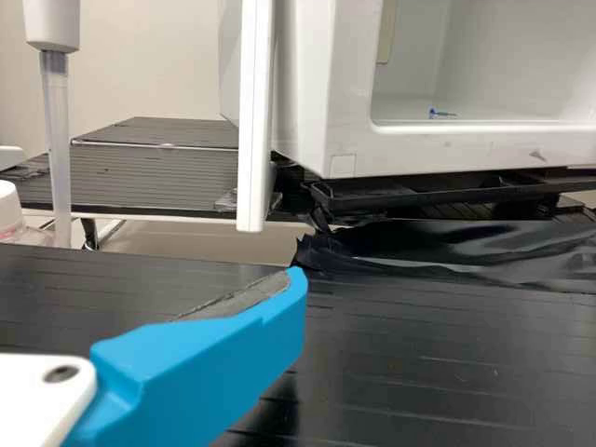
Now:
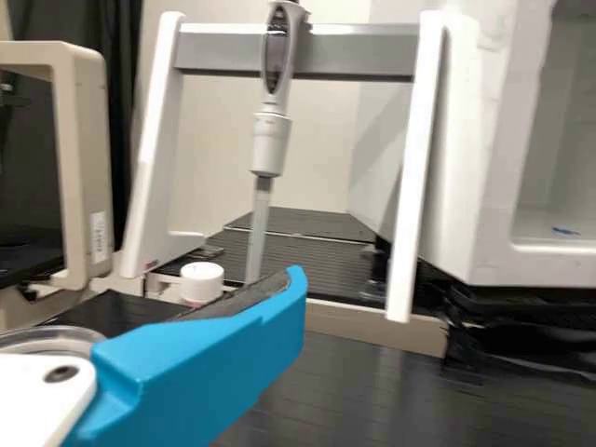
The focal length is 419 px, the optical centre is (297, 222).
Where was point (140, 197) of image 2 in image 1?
out of view
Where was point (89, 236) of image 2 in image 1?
out of view
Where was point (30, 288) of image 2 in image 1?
out of view
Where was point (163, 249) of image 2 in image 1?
out of view
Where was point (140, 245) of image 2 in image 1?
out of view
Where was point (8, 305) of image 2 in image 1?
out of view
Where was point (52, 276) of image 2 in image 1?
out of view
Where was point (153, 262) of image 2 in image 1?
out of view
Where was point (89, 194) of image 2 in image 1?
out of view
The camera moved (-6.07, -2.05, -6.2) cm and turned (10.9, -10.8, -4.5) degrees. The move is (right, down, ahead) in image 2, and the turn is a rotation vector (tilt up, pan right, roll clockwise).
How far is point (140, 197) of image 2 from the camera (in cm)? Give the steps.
Match in image 1: out of view, so can't triangulate
Depth ≈ 41.5 cm
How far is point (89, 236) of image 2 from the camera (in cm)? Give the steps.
Match in image 1: out of view, so can't triangulate
Depth ≈ 38.3 cm
